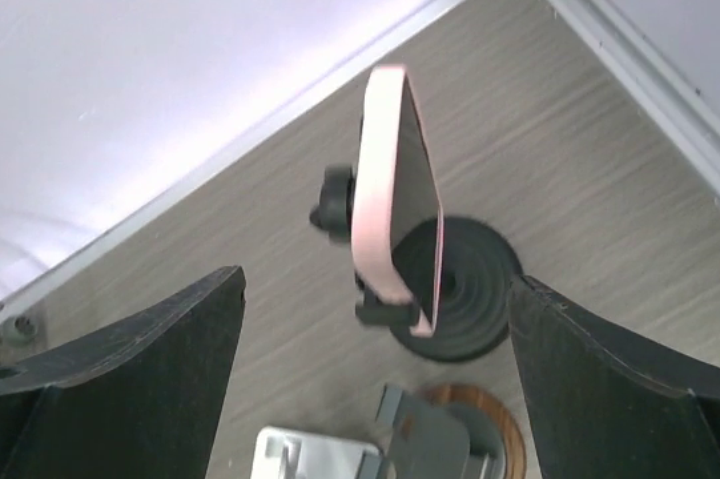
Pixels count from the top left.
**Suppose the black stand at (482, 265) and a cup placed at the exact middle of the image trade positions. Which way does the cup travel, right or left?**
Right.

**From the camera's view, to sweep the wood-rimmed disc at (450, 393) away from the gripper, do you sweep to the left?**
No.

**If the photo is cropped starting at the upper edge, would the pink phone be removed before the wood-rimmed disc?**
Yes.

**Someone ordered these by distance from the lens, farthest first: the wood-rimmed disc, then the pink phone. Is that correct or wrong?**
Correct.

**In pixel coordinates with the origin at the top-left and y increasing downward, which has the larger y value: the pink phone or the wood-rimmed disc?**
The wood-rimmed disc.

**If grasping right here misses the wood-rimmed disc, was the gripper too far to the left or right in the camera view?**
Left.

